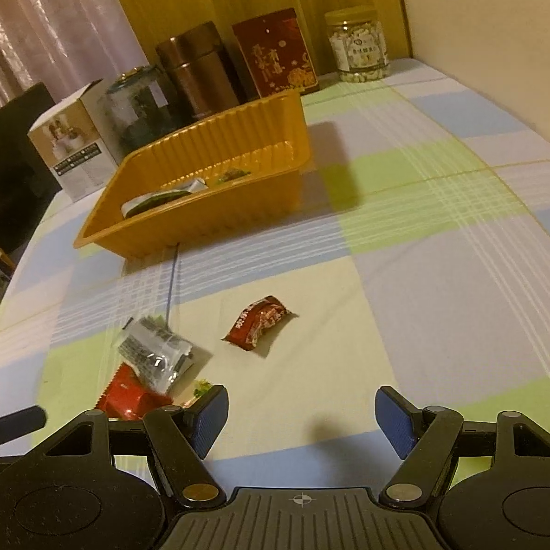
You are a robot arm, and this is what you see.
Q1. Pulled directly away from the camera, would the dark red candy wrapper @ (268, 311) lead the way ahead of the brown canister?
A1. No.

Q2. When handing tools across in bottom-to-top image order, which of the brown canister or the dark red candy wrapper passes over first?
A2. The dark red candy wrapper.

